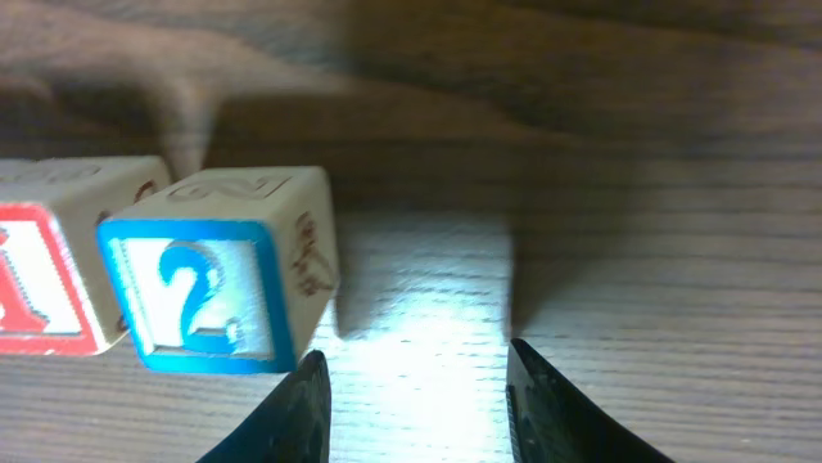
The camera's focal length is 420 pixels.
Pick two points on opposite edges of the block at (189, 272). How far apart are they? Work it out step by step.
Actual size ~ 4.1 cm
Opposite edges: (110, 275), (336, 267)
Size in pixels = sqrt((336 - 110)**2 + (275 - 267)**2) = 226 px
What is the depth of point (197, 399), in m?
0.121
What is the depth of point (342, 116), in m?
0.085
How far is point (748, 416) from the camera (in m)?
0.104
